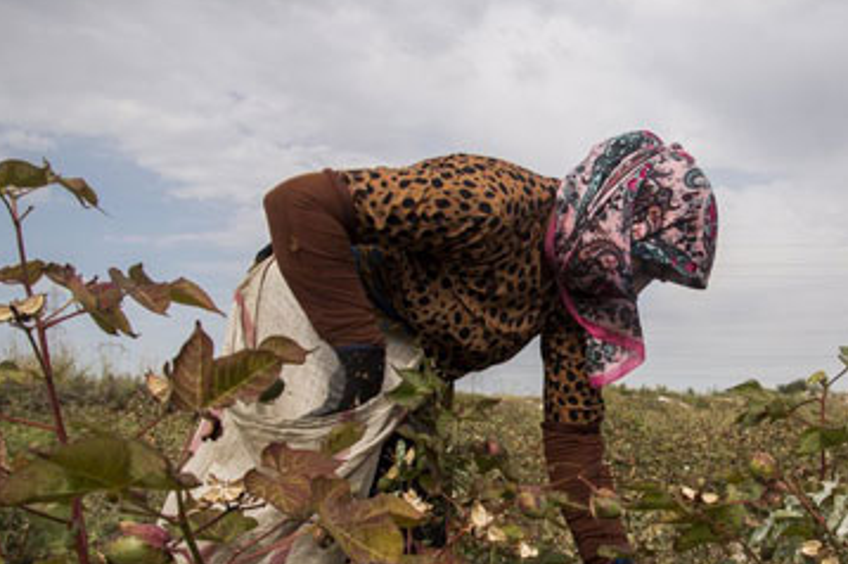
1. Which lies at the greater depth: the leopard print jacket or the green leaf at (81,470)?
the leopard print jacket
